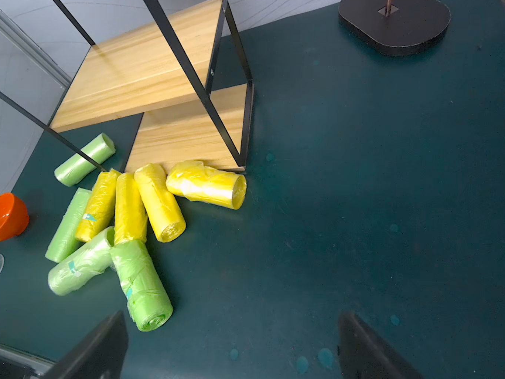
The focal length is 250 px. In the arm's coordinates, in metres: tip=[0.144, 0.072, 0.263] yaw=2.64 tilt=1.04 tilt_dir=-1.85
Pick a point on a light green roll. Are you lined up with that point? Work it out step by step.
Light green roll: at (149, 301)
Going straight down, the gripper lands at: (303, 345)
Offset right in the picture ≈ -0.198 m
Offset up in the picture ≈ 0.048 m
Picture right, in the arm's axes = (cos(yaw), sin(yaw)) = (cos(2.64), sin(2.64)) = (-0.877, 0.481)
Picture up, in the arm's axes = (-sin(yaw), cos(yaw)) = (-0.481, -0.877)
Move = offset right · picture right + offset up · picture up = -0.198 · (-0.877, 0.481) + 0.048 · (-0.481, -0.877) = (0.151, -0.137) m
Target = tip + move = (0.144, 0.072) + (0.151, -0.137) = (0.295, -0.065) m
Length of the move = √(0.151² + (-0.137)²) = 0.204 m
Lined up (within 0.02 m)? 0.204 ≥ 0.02, so no
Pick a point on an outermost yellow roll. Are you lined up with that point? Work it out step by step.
Outermost yellow roll: at (201, 182)
Going straight down, the gripper lands at: (303, 345)
Offset right in the picture ≈ -0.126 m
Offset up in the picture ≈ 0.213 m
Picture right, in the arm's axes = (cos(yaw), sin(yaw)) = (cos(2.64), sin(2.64)) = (-0.877, 0.481)
Picture up, in the arm's axes = (-sin(yaw), cos(yaw)) = (-0.481, -0.877)
Move = offset right · picture right + offset up · picture up = -0.126 · (-0.877, 0.481) + 0.213 · (-0.481, -0.877) = (0.008, -0.247) m
Target = tip + move = (0.144, 0.072) + (0.008, -0.247) = (0.152, -0.175) m
Length of the move = √(0.008² + (-0.247)²) = 0.247 m
Lined up (within 0.02 m)? 0.247 ≥ 0.02, so no
